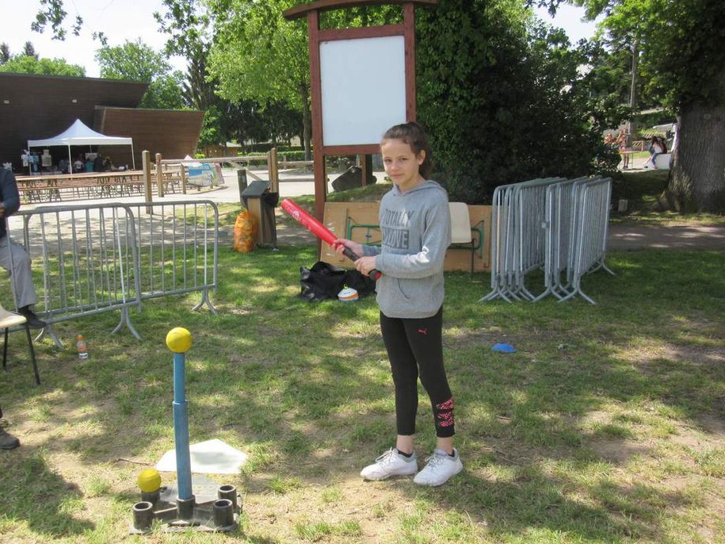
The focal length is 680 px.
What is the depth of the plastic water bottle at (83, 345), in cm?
609.8
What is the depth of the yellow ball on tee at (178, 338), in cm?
289.3
